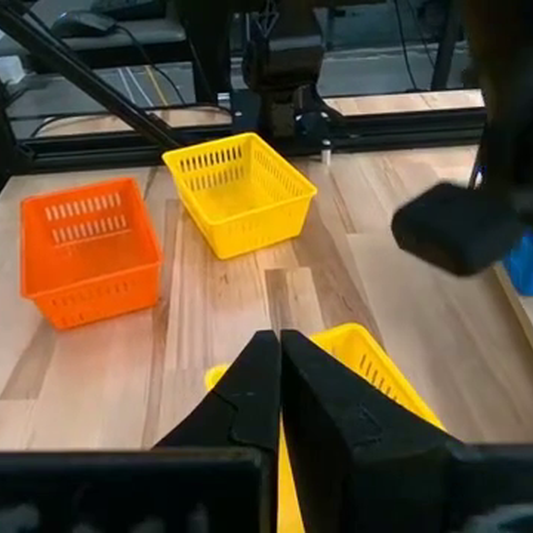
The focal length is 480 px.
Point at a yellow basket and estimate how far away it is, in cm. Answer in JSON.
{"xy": [245, 191], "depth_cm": 56.1}
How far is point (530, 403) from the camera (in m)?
0.335
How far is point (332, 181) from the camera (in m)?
0.579
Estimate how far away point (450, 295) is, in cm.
42.1
